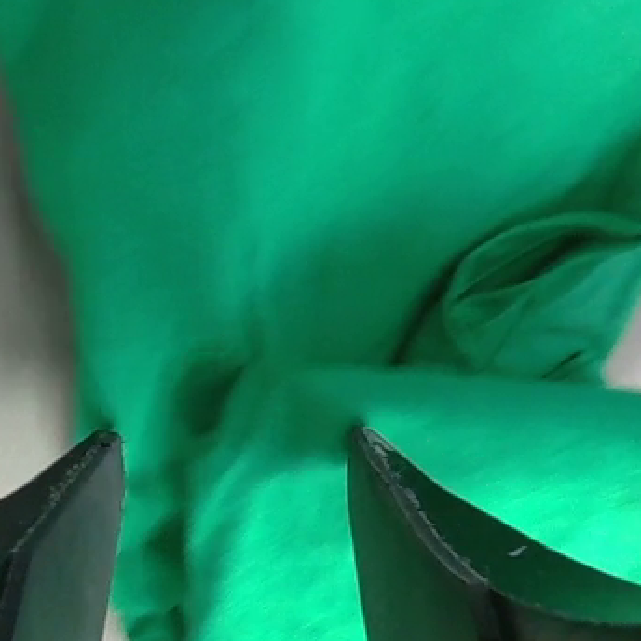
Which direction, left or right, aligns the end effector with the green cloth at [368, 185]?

right

